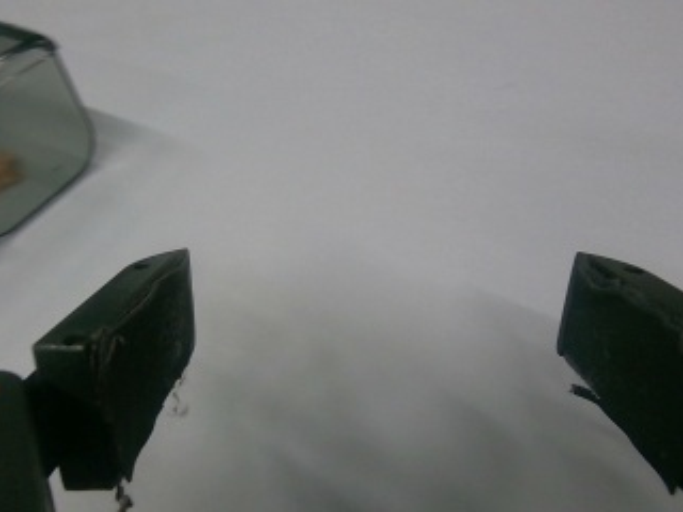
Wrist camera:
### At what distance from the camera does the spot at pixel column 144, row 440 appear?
7.3 cm

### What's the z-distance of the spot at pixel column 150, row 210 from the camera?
16.8 cm

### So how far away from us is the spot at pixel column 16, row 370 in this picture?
12.8 cm

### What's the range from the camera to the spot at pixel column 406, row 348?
13.2 cm

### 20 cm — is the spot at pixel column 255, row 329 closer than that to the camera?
Yes

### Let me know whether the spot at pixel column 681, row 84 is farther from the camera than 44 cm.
No

